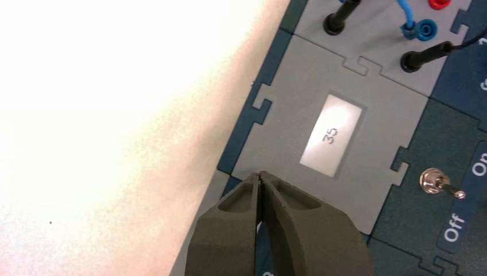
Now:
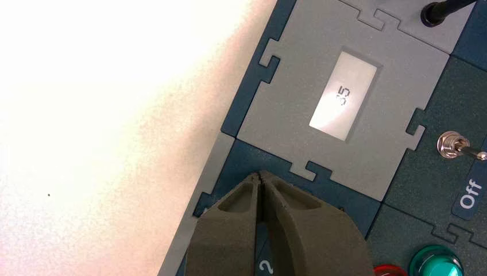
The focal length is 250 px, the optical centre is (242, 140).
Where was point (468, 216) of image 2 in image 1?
[453, 249]
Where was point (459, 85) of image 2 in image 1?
[438, 125]
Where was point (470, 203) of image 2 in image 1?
[454, 236]
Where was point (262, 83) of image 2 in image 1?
[255, 124]
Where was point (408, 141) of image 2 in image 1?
[393, 177]
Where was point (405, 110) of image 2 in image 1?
[389, 148]
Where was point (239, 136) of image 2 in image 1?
[233, 173]
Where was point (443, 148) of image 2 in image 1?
[425, 183]
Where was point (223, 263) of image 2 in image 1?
on the gripper
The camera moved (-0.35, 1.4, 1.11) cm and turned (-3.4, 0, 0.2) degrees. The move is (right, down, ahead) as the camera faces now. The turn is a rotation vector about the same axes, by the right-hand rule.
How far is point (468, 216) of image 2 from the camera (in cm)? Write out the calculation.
Same point in image 1: (453, 249)
Lens distortion: small
With the camera's turn undone = (453, 249) rotated by (3.4, 0, -0.2) degrees = (448, 231)
Disparity in x = 448 − 468 = -20 px
Pixels from centre = 448 − 242 = 206 px
Depth = (focal length × move right − pixels from centre × move ahead) ÷ disparity = (250 × (-0.35) − 206 × 1.11) ÷ (-20) = (-87.5 − 228.66) ÷ (-20) = -316.16 ÷ (-20) = 15.8 cm
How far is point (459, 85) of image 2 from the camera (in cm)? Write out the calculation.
Same point in image 1: (438, 125)
Lens distortion: small
With the camera's turn undone = (438, 125) rotated by (3.4, 0, -0.2) degrees = (439, 109)
Disparity in y = 109 − 85 = 24 px
Pixels from centre = 109 − 140 = -31 px
Depth = (focal length × move down − pixels from centre × move ahead) ÷ disparity = (250 × 1.4 − (-31) × 1.11) ÷ 24 = (350 − (-34.41)) ÷ 24 = 384.41 ÷ 24 = 16.0 cm
